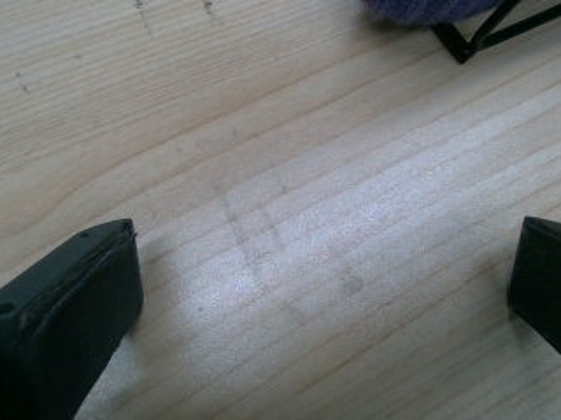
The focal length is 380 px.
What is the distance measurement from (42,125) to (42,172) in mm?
16

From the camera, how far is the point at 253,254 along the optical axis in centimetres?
10.5

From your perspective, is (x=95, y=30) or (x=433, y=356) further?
(x=95, y=30)

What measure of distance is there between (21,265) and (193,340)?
2.09 inches

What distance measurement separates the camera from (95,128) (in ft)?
0.385

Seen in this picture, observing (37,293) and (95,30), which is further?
(95,30)

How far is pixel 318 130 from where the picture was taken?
0.378 ft

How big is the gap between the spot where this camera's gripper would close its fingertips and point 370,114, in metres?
0.041

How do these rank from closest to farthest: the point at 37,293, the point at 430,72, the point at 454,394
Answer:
the point at 37,293 < the point at 454,394 < the point at 430,72

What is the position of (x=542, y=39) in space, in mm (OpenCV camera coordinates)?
(86, -56, 123)

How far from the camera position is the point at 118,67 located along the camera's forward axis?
0.405ft

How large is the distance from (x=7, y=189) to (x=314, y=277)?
93mm

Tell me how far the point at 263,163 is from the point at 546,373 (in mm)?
92

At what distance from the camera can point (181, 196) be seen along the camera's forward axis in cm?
11.0

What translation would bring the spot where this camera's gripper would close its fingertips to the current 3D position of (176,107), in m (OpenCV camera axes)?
(-0.043, -0.039, 0.005)

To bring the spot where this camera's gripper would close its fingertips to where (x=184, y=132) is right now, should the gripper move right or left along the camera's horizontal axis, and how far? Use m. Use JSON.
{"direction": "left", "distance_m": 0.040}

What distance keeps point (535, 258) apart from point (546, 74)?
7.4 centimetres

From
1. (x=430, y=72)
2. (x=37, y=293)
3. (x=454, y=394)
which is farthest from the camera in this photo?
(x=430, y=72)

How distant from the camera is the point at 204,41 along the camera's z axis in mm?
126

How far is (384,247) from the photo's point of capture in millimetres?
104

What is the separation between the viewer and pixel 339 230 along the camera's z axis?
0.106 meters

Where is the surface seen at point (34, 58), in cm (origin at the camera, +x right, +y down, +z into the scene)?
(-8.1, -5.0, 12.5)

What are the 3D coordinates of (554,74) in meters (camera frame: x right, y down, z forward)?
(0.087, -0.043, 0.119)

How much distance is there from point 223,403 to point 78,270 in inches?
2.02

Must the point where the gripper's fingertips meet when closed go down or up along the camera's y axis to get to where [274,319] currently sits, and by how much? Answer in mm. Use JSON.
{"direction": "down", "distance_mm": 21}

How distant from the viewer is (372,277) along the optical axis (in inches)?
4.00

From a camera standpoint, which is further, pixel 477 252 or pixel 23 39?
pixel 23 39
